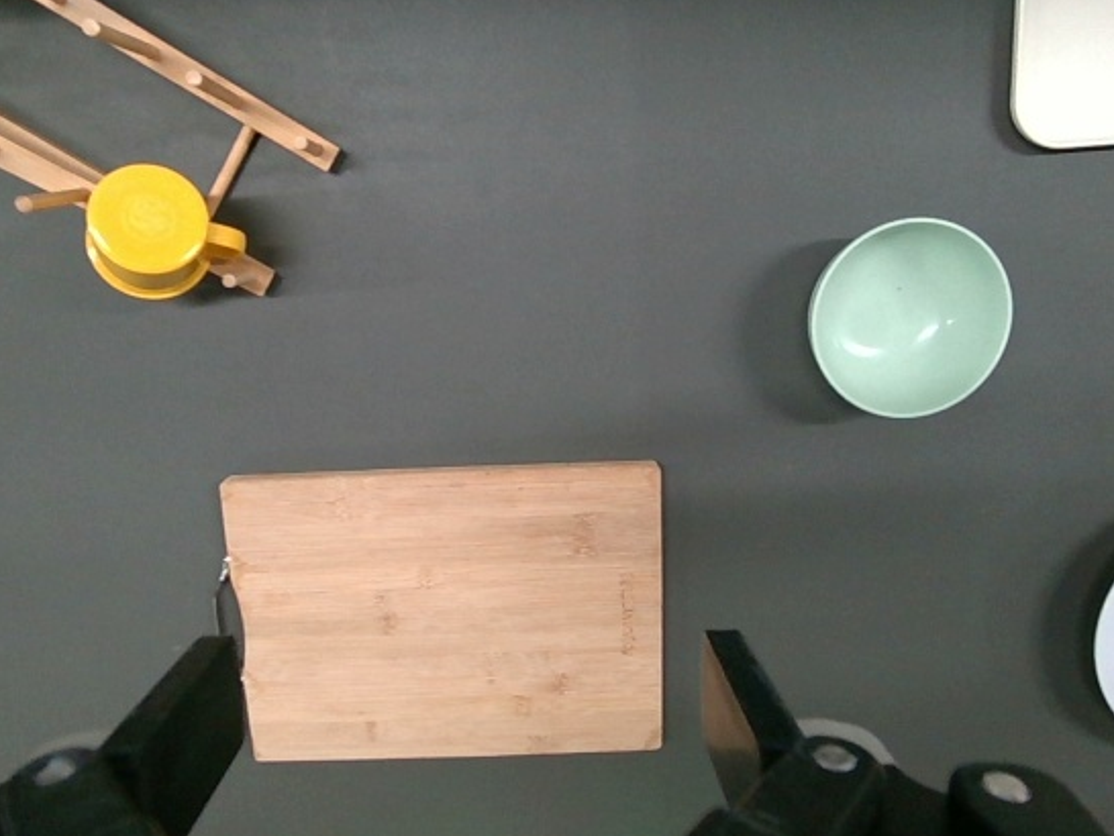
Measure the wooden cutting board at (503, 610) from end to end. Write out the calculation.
True span ≈ 32.3 cm
Edge pixels: (243, 619), (659, 605)
Span in the image = √((659 − 243)² + (619 − 605)²) = 416 px
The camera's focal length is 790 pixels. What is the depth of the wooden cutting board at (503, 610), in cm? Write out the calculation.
Depth = focal length × true span / span in the image = 790 × 32.3 / 416 = 61.3 cm
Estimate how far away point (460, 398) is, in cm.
59.2
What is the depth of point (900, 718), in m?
0.64
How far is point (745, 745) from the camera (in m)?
0.12
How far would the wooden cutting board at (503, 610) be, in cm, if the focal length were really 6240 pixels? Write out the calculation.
Depth = focal length × true span / span in the image = 6240 × 32.3 / 416 = 484.5 cm
